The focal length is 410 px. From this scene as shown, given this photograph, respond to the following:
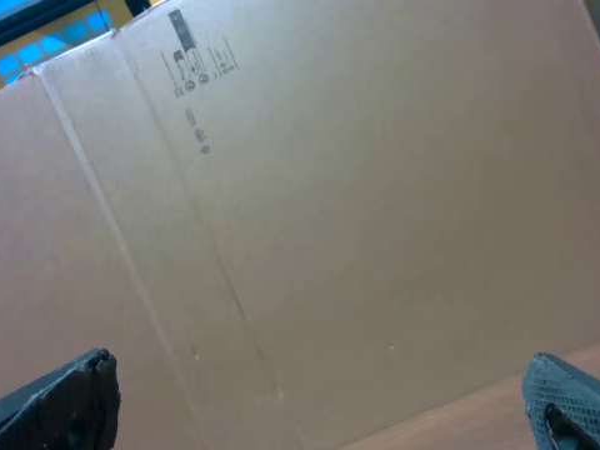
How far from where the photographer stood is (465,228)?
59.5cm

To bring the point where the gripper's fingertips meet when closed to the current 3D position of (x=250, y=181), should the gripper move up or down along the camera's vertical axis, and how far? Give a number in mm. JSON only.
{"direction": "up", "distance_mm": 101}

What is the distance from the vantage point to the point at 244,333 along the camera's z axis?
649 millimetres

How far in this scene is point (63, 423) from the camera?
8.0 centimetres

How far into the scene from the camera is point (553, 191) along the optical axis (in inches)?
22.66

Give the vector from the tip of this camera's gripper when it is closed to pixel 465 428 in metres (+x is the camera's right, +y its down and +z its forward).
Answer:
(0.218, 0.241, 0.437)

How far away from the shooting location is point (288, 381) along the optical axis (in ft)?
2.108

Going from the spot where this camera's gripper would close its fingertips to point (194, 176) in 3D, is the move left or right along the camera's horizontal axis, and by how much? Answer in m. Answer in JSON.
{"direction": "left", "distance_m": 0.170}

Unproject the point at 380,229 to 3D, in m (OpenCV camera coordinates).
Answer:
(0.124, 0.007, 0.612)

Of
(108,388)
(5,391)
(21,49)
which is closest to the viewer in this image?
(108,388)

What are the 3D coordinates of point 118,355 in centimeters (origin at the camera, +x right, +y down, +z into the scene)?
(-29.5, 21.4, 68.4)

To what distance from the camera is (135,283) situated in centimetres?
67.1

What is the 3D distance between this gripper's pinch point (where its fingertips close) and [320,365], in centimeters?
57.1

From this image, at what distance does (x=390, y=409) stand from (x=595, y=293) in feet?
1.175

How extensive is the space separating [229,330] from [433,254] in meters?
0.340

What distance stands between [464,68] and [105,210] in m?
0.599

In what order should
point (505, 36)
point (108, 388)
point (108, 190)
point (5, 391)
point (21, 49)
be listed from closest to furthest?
point (108, 388)
point (505, 36)
point (108, 190)
point (5, 391)
point (21, 49)

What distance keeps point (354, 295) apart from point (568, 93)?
1.439 ft

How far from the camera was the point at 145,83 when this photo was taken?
64.7cm

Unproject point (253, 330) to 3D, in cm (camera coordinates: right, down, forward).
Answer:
(-7.2, 16.6, 64.6)

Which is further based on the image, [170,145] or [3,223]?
[3,223]

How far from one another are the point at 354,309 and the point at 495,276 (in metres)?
0.220

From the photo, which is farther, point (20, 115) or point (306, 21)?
point (20, 115)

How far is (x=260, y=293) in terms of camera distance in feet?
2.105

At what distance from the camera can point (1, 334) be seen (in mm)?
715

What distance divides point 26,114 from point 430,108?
2.094 ft

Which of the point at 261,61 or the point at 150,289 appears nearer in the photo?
the point at 261,61
